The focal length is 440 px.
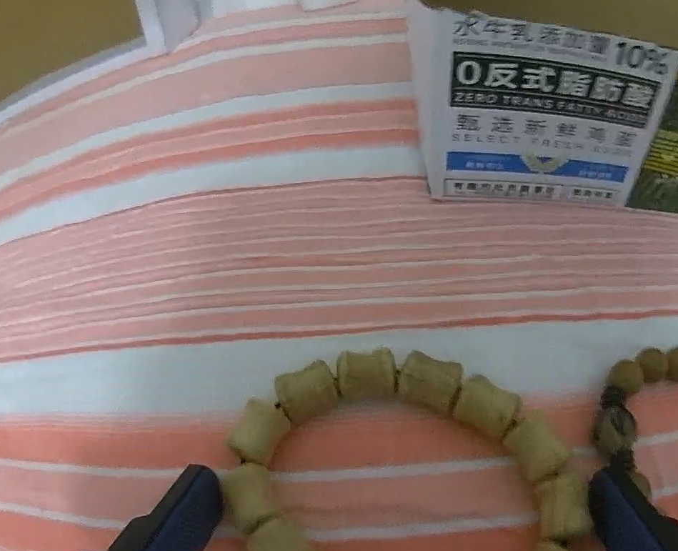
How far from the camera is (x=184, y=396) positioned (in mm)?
129

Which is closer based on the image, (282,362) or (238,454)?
(238,454)

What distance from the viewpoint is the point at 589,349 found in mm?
121

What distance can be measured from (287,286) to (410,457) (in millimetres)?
73

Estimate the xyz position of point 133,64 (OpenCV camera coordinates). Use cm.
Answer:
(-21.8, -22.5, 38.8)

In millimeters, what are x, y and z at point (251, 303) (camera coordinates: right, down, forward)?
(-30, 9, 150)

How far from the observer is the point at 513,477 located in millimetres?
99

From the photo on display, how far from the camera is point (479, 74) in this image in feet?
0.431

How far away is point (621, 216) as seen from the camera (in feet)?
0.525

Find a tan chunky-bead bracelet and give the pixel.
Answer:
(482, 404)

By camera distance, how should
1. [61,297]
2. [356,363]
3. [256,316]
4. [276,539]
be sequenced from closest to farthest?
[276,539], [356,363], [256,316], [61,297]

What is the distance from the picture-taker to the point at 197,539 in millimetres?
87

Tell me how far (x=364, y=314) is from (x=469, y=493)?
65 millimetres

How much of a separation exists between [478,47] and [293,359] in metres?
0.115

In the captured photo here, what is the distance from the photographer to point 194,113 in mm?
264

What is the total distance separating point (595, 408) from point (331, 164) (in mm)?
150

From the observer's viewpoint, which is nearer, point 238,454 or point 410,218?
point 238,454

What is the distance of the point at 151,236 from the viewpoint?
0.602 ft
